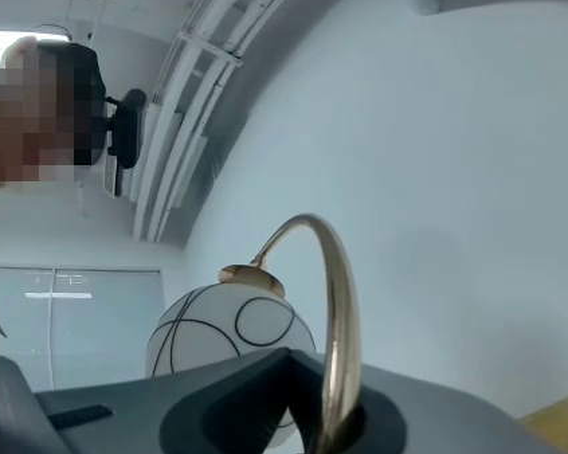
Q1. Ranking the spot at (x=153, y=309) and the spot at (x=356, y=251) by distance from the camera, which comes out farther?
A1. The spot at (x=153, y=309)

Q2. the depth at the spot at (x=161, y=250)?
A2. 7.4 feet

Q3. distance from the spot at (x=130, y=196) to the spot at (x=356, y=251)?
A3. 7.1 feet

Q4. Checking: how far is the spot at (x=251, y=218) from my camera right now?
A4. 4.1 feet

Q5. Estimate the distance between the camera and the spot at (x=242, y=122).
A5. 5.1 feet

